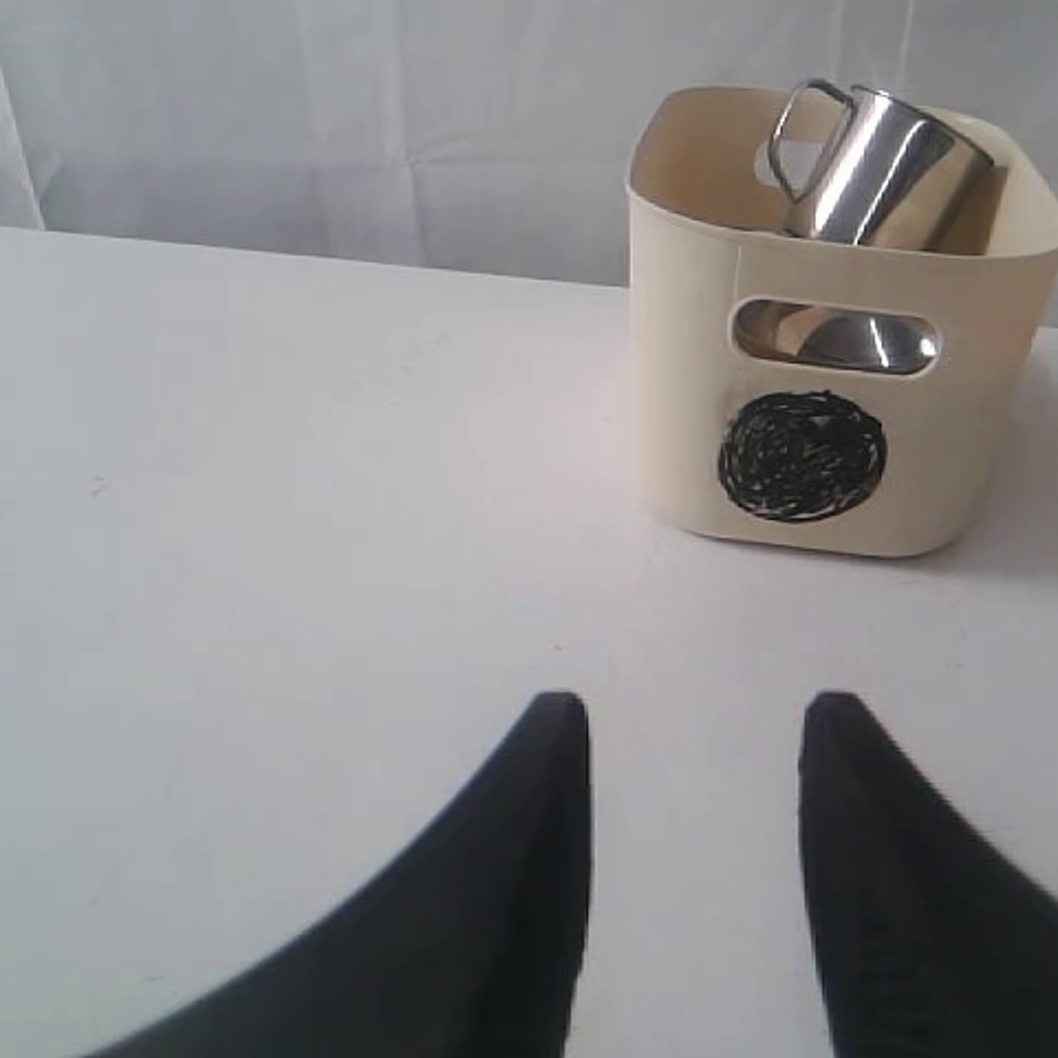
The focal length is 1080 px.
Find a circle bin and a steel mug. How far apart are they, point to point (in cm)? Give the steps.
Circle bin: at (770, 450), depth ≈ 43.7 cm
Steel mug: at (893, 175), depth ≈ 52.7 cm
Offset across the image ≈ 15.1 cm
Depth offset = 52.7 - 43.7 = 9.0 cm
Distance = √(offset across the image² + depth offset²) = √(15.1² + 9.0²) = 17.6 cm
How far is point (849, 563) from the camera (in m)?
0.47
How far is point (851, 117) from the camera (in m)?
0.54
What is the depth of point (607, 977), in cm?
29.5
